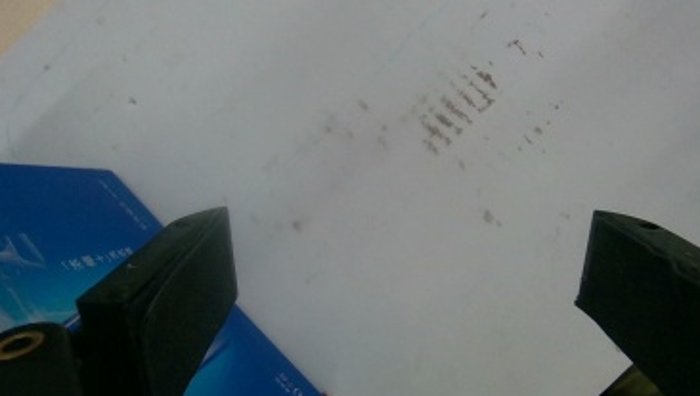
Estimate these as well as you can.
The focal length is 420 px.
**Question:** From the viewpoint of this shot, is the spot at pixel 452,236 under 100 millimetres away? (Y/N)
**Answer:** N.

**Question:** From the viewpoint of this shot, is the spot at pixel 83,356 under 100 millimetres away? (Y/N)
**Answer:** Y.

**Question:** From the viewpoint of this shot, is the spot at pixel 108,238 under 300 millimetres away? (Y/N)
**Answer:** Y.

